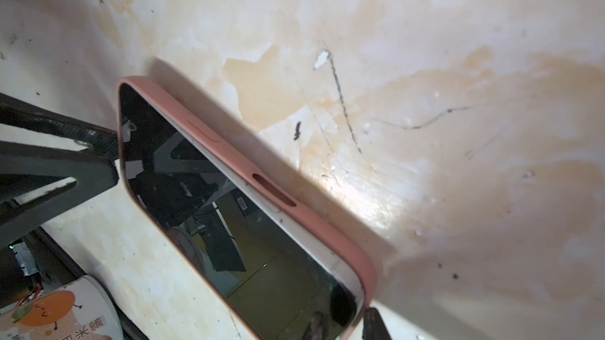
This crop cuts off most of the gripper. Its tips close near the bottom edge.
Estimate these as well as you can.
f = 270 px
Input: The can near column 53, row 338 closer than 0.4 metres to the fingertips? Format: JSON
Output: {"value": true}
